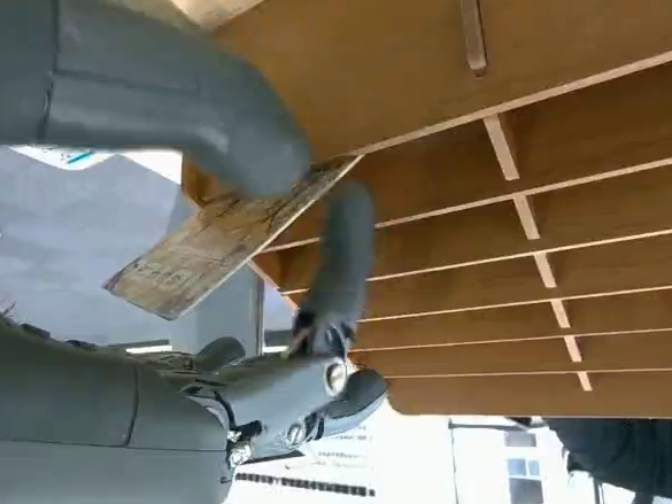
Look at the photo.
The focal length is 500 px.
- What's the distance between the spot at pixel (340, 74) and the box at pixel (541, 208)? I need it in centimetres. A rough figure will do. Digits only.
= 7
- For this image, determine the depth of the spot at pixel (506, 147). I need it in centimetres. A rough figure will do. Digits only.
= 13
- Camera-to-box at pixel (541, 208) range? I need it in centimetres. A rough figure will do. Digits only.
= 16
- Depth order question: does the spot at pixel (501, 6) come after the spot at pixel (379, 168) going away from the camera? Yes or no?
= no
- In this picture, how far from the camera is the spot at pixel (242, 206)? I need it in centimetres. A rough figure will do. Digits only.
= 15
